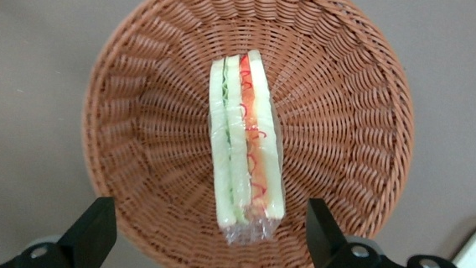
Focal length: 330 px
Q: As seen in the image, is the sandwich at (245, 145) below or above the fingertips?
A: In the image, the sandwich at (245, 145) is above the fingertips.
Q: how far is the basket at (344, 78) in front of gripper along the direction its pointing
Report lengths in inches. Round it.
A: Estimated 6 in.
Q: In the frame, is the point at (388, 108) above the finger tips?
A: Yep.
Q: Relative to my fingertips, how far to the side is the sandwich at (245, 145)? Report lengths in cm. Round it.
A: 2 cm right, more or less.
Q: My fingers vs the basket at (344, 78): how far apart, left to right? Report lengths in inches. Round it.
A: That's 5 in right.
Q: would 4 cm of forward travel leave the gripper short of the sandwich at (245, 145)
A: yep
